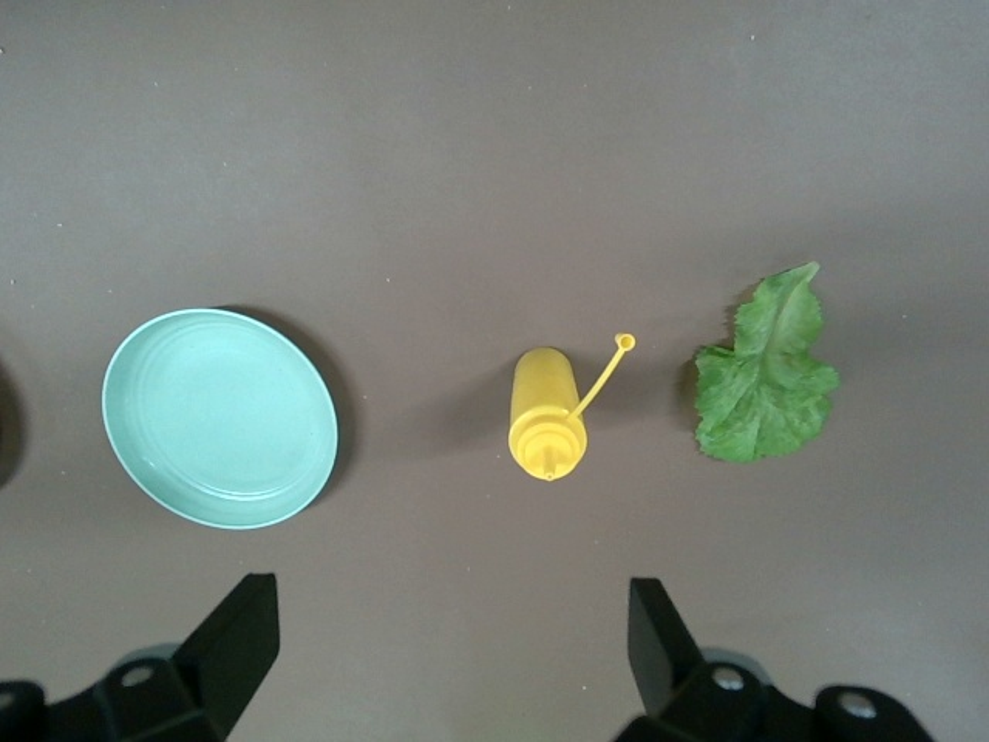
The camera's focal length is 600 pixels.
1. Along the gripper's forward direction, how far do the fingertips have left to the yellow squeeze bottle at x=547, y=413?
roughly 20.0 centimetres
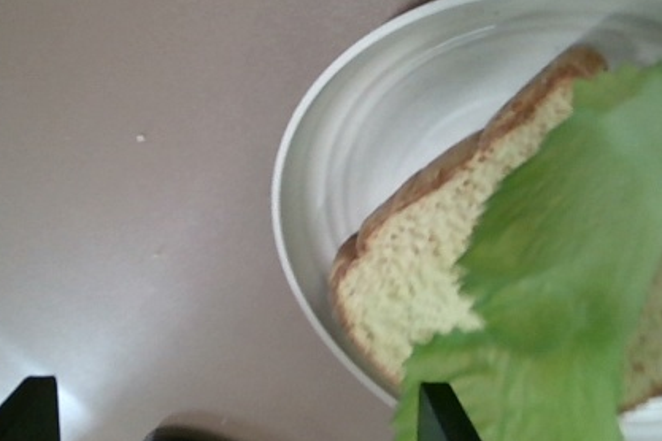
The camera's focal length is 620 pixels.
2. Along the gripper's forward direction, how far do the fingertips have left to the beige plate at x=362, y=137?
roughly 6.2 centimetres
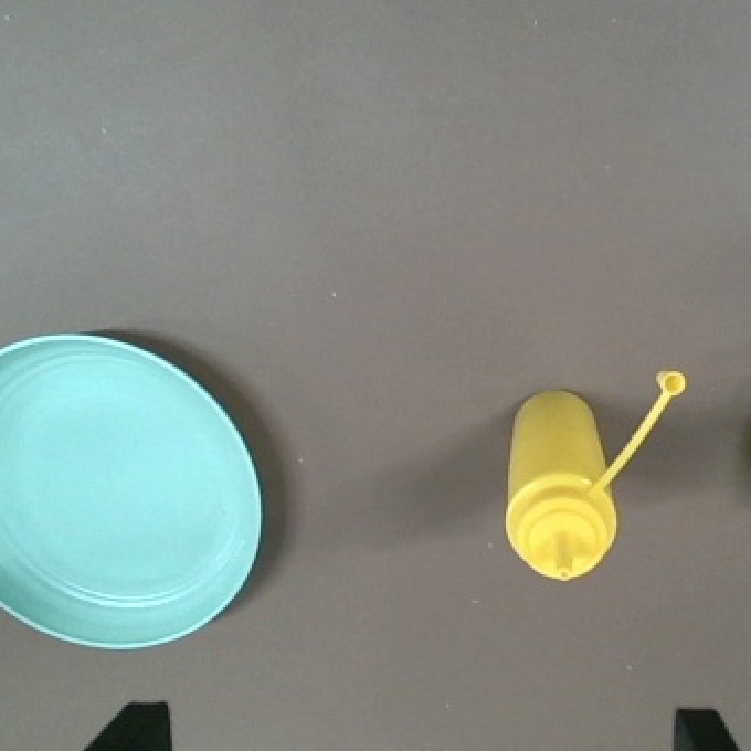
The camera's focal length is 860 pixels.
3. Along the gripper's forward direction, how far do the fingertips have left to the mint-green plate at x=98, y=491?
roughly 35.7 centimetres
